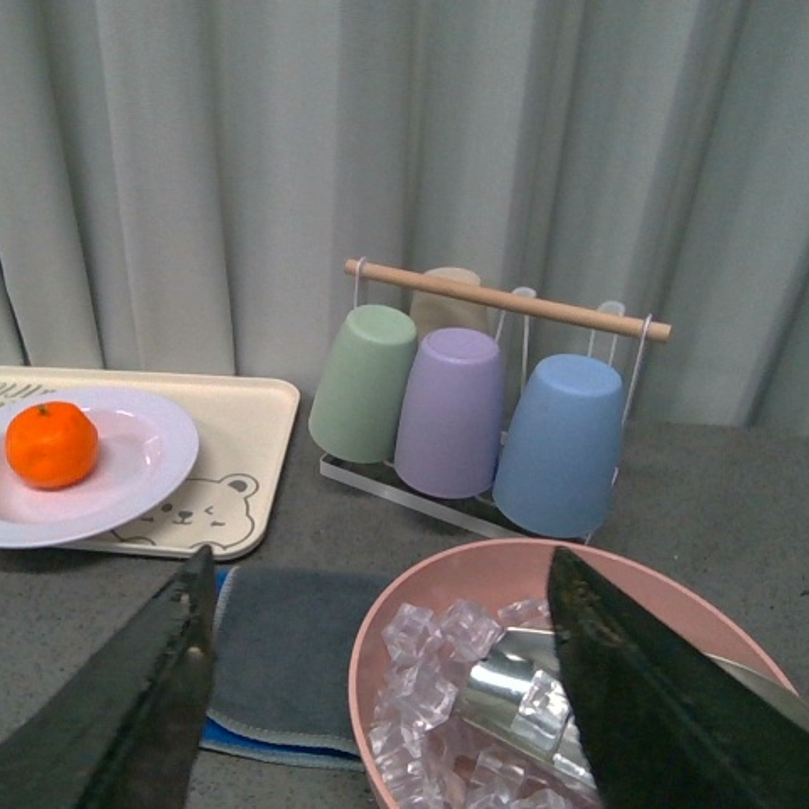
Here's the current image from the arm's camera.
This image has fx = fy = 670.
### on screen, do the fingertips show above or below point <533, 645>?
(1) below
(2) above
2

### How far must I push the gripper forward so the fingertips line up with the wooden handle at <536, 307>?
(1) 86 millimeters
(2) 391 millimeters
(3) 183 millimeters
2

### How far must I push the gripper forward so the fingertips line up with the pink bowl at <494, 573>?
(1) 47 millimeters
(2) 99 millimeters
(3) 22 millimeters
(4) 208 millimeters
4

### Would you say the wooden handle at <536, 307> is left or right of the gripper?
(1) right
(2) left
1

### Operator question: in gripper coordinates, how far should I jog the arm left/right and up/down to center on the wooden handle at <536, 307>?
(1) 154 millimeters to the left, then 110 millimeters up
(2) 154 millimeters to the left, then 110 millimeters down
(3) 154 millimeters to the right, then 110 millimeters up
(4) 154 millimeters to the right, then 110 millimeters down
4

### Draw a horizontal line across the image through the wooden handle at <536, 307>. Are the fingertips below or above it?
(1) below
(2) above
1

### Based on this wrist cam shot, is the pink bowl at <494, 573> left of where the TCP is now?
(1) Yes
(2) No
2

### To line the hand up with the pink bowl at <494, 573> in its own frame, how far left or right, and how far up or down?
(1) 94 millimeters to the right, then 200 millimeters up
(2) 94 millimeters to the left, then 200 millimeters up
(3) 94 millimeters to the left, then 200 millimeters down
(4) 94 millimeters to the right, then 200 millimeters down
4

